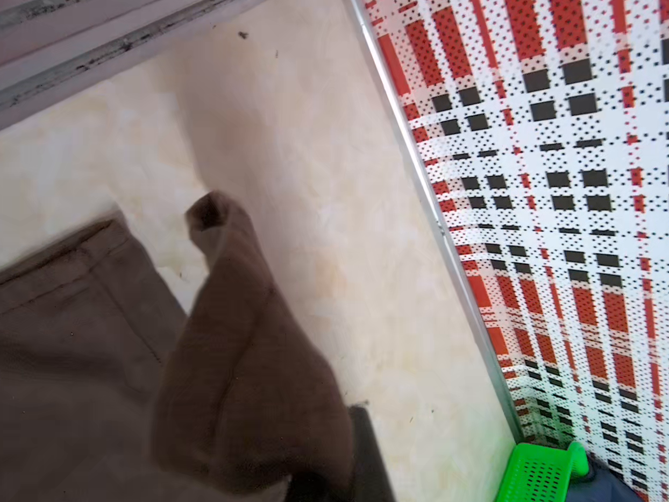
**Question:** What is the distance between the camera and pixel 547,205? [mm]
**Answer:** About 424mm.

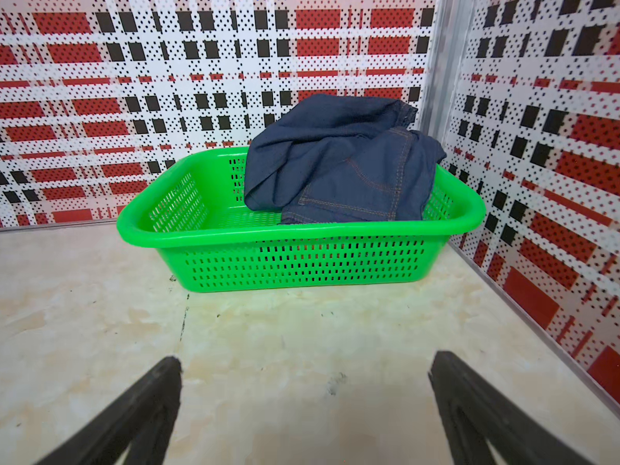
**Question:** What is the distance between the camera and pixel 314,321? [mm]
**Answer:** About 275mm.

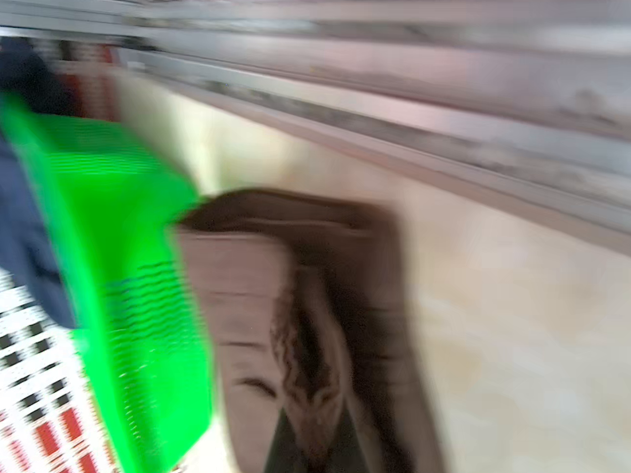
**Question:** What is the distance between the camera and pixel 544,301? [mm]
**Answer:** About 104mm.

